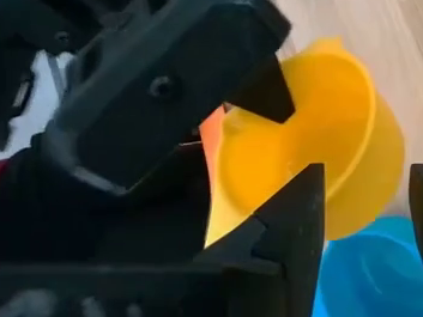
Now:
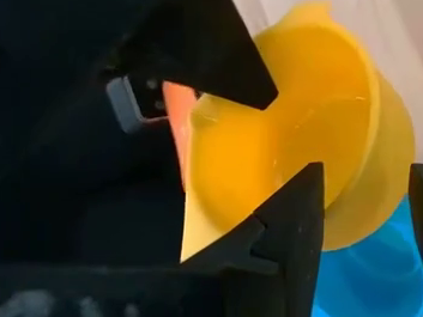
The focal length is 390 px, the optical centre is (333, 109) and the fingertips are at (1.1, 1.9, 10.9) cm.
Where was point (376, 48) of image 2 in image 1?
[398, 83]
